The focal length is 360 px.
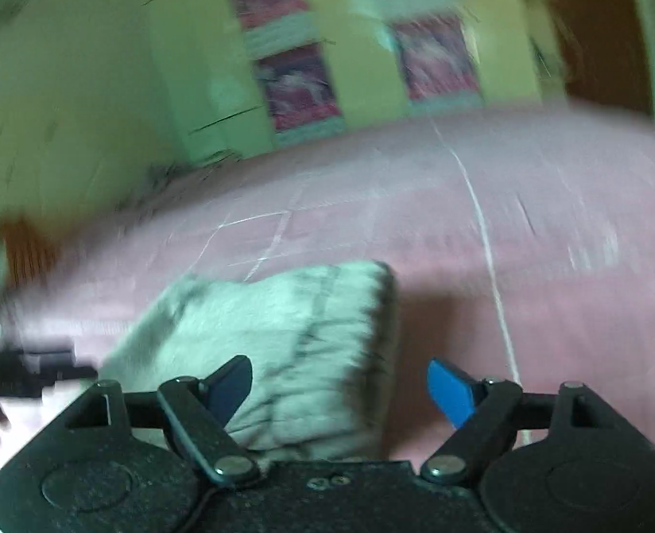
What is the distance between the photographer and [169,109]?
1847 millimetres

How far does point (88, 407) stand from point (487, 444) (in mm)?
95

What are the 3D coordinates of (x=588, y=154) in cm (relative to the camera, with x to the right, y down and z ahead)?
(44.2, -19.8, 47.8)

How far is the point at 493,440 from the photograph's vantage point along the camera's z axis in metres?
0.064

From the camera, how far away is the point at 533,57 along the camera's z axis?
142.9 cm

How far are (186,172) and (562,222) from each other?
1.479 meters

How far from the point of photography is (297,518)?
0.045 metres

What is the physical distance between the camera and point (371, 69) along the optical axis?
5.394 feet

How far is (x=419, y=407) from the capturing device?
0.212 metres

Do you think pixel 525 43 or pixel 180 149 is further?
pixel 180 149

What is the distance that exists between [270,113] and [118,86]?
85.1cm

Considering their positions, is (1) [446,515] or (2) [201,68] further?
(2) [201,68]

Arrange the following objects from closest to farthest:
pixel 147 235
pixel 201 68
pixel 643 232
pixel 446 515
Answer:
pixel 446 515 < pixel 643 232 < pixel 147 235 < pixel 201 68

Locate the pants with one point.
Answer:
[278,336]

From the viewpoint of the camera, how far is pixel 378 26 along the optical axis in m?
1.518

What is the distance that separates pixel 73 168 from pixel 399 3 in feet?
5.508

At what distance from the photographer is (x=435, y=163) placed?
24.94 inches

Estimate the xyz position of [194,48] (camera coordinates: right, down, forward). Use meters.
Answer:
(-0.762, -1.231, 1.674)
